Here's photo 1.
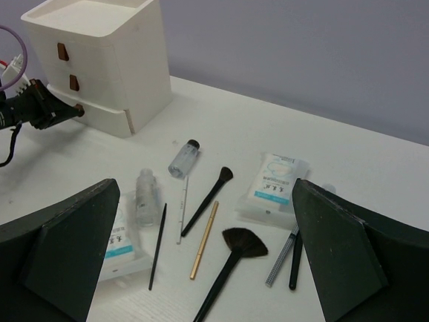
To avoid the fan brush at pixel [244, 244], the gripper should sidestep left.
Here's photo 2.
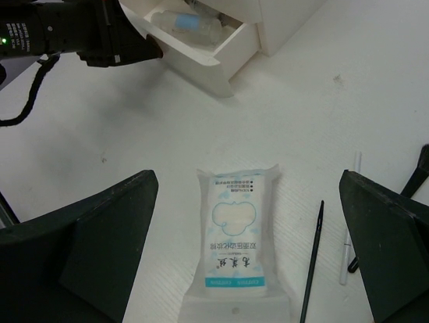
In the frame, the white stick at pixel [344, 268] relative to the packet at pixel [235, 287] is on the right.
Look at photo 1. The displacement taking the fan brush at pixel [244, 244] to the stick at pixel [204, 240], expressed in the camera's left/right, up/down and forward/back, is 65 mm left, 3 mm up and 13 mm forward.
